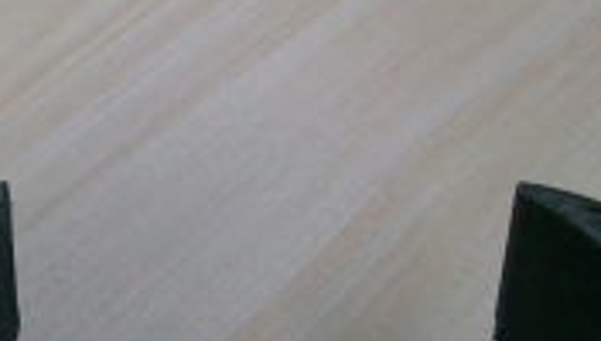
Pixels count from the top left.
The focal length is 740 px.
### From where this photo was taken, how far away is the point at <350, 254> (millimeters)? Leave out the unit.
161

### Work out whether the point at <288, 322> or the point at <462, 46> is the more distant one.
point at <462, 46>

### I need to know if the point at <192, 80> is closer than 420 millimetres to the camera.
yes

### How far does the camera sit from the point at <408, 121> (millimeters)? Leave out the unit.
184

### How far into the scene is the point at <360, 66>, counting from the camera (millimeters)? Leave out the unit.
192

### Quick one: depth of the point at <592, 189> (millimeters)? Leave out the unit.
182

### I want to know how far the point at <288, 322> is from the point at <360, 66>. Measure in millimeters. Leave out the unit.
73

